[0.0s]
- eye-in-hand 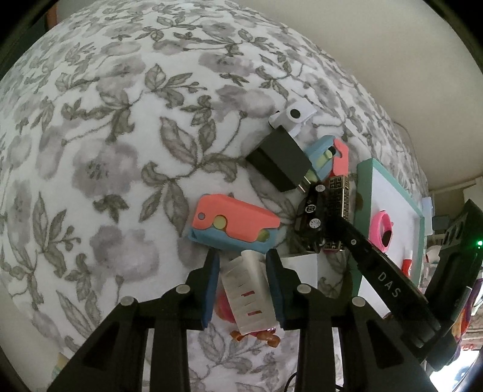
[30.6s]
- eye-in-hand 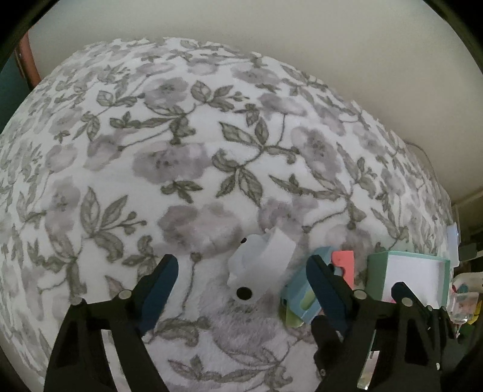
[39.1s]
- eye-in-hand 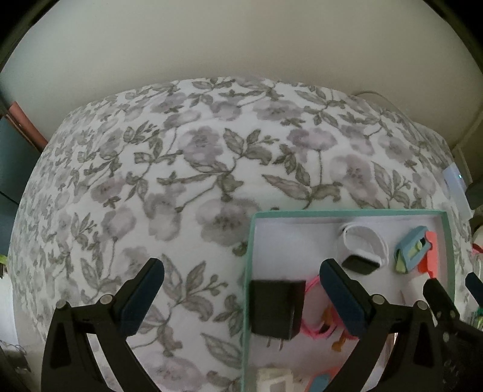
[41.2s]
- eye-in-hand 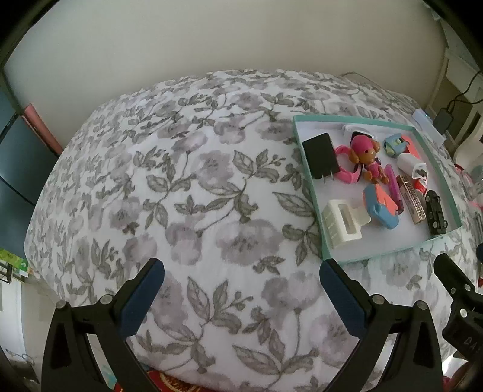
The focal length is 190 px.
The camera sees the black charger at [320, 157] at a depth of 21.8cm.
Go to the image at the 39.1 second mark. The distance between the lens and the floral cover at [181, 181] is 22.1cm.
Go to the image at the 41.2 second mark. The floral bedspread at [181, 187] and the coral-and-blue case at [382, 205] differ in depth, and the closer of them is the coral-and-blue case.
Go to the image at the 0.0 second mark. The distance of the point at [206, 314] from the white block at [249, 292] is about 3.7cm.
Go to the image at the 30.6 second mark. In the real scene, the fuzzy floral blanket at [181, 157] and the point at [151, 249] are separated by 8.9cm, point to point.
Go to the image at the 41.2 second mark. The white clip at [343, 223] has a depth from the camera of 17.7cm.
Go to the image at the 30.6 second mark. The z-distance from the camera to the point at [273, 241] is 10.9cm.
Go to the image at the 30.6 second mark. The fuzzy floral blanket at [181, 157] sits 16.6cm from the camera.
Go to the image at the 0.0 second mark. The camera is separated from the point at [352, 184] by 22.5cm.
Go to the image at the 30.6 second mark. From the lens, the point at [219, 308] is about 13.2cm away.
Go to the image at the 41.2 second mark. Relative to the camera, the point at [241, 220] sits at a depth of 23.1cm.
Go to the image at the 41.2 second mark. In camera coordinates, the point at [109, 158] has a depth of 34.1cm.
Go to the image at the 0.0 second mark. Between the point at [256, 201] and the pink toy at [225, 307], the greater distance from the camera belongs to the point at [256, 201].
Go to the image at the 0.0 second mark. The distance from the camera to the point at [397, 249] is 25.0cm.
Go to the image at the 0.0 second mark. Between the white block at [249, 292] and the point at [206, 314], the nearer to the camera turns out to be the point at [206, 314].
